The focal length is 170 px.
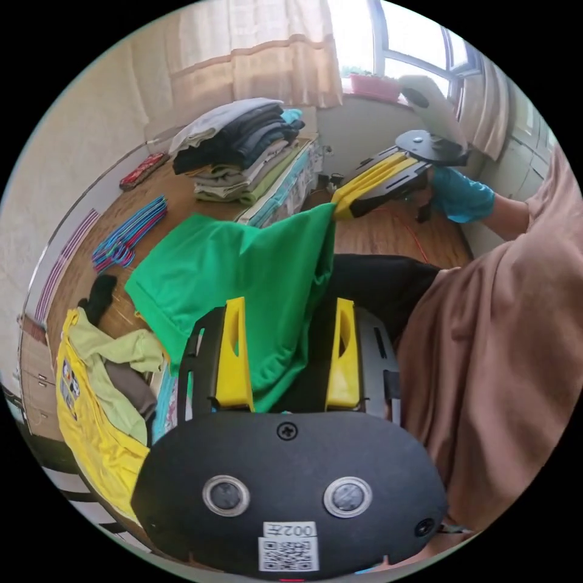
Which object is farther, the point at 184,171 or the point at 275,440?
the point at 184,171

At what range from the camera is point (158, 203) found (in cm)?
55.0

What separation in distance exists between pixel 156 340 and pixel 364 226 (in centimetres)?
155.0

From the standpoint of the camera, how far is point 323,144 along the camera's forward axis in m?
1.239

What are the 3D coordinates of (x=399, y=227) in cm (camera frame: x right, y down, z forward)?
(95.9, -63.8, 132.7)

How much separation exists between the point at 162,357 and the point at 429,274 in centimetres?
58.1

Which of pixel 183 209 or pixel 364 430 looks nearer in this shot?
pixel 364 430

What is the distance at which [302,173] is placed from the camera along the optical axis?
3.031 feet

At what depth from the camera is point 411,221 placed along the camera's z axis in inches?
53.87

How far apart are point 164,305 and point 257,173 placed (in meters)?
0.571

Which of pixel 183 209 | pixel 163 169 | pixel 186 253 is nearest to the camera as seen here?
pixel 186 253

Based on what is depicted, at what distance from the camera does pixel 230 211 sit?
1.887ft

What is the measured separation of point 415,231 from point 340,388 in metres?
1.796

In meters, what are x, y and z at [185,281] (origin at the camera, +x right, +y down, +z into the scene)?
(-0.292, -0.041, 0.402)

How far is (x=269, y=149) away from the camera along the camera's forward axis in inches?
21.35

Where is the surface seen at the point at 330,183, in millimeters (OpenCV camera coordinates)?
(366, -1184, 1533)

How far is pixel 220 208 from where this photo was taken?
59.5 centimetres

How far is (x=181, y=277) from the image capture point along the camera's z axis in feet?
1.349

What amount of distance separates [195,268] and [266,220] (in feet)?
1.130

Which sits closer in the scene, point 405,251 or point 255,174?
point 255,174

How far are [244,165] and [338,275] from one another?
0.467m

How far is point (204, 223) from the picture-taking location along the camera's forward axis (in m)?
0.515

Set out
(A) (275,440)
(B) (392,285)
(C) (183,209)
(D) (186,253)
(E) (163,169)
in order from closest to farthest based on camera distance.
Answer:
1. (A) (275,440)
2. (B) (392,285)
3. (D) (186,253)
4. (C) (183,209)
5. (E) (163,169)
